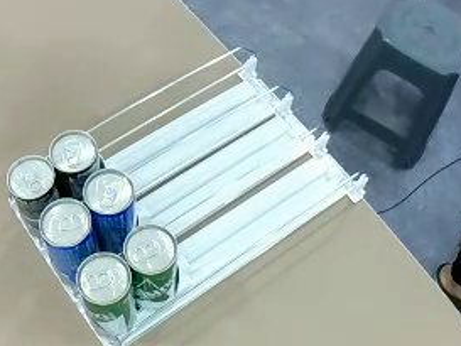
width (the green can at (149, 245))	4cm
the grey stool observed depth	151cm
point-to-point distance the green can at (149, 245)–the grey stool at (419, 43)	123cm
the blue aluminium can at (107, 189) z-depth	60cm
